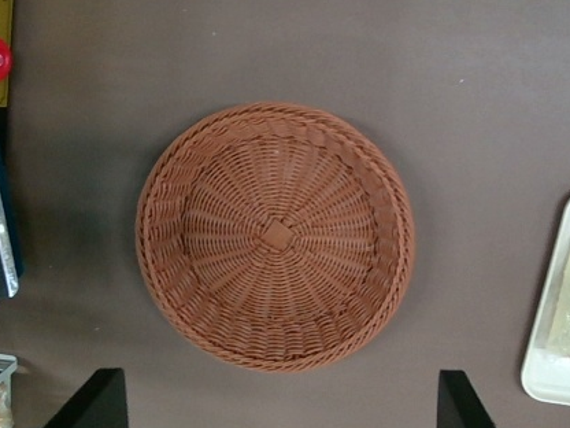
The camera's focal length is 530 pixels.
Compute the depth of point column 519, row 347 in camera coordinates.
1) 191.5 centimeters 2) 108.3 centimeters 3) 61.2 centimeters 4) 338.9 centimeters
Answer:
3
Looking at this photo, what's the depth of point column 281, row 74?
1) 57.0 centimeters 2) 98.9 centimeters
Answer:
1
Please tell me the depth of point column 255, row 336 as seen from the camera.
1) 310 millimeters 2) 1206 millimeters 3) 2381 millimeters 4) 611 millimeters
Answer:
4
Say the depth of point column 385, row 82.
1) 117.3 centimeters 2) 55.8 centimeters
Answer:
2
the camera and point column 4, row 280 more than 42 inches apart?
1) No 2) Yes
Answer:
1
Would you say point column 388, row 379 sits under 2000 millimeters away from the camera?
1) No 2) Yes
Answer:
2
